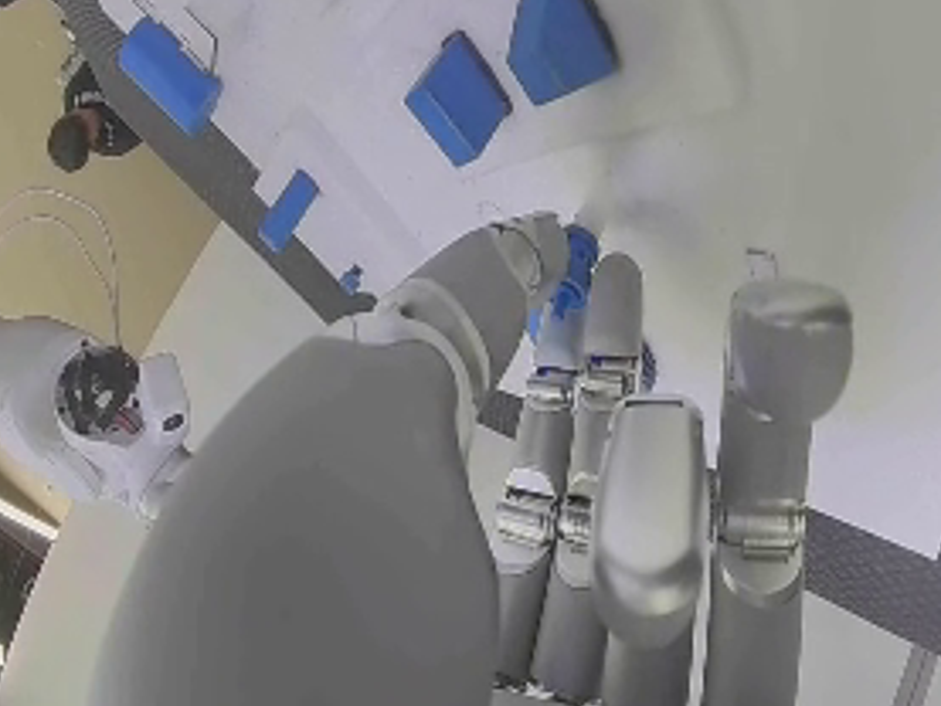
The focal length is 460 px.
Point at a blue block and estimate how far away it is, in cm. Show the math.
Location: (460, 103)
Endpoints: (432, 65), (487, 138)
Apparent size = √((487 − 432)² + (138 − 65)²) = 91 px
Real size ≈ 2.0 cm
Depth = focal length × real size / apparent size = 460 × 2.0 / 91 = 10.1 cm
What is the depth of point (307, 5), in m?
0.128
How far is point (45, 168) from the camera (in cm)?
144.6
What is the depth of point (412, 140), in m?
0.162
